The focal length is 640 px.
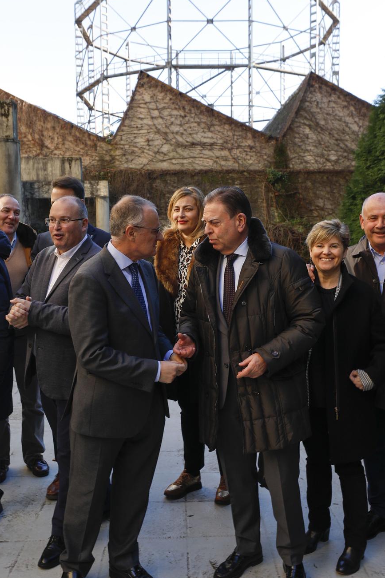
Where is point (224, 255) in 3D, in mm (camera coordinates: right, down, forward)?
(173, -186, 3498)

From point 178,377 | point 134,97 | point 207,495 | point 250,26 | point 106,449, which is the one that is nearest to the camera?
point 106,449

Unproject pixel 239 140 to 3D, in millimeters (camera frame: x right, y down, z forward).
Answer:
(1420, -4510, 19397)

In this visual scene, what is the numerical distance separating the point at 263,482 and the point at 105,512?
1.26m

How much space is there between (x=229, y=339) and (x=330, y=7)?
2917 centimetres

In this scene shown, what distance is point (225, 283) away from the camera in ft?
11.3

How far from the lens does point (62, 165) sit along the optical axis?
17011mm

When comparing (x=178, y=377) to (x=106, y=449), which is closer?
(x=106, y=449)

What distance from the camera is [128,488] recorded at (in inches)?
138

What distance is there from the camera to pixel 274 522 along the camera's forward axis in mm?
4282

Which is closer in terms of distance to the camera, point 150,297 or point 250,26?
point 150,297

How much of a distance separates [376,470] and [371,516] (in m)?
0.29

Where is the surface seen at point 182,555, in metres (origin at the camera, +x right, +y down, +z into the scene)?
(-0.06, 1.60, 3.89)

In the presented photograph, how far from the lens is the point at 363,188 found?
10.7 m

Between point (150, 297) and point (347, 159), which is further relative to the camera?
point (347, 159)

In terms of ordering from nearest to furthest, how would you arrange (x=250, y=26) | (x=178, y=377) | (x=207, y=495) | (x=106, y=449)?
(x=106, y=449) < (x=178, y=377) < (x=207, y=495) < (x=250, y=26)

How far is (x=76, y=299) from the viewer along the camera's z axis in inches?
124

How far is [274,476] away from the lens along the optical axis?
11.3ft

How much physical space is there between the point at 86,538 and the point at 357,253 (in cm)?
223

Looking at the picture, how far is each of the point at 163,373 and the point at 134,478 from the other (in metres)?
0.70

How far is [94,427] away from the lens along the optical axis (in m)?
3.23

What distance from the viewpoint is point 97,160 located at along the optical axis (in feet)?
64.3

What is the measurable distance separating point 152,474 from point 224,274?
116cm
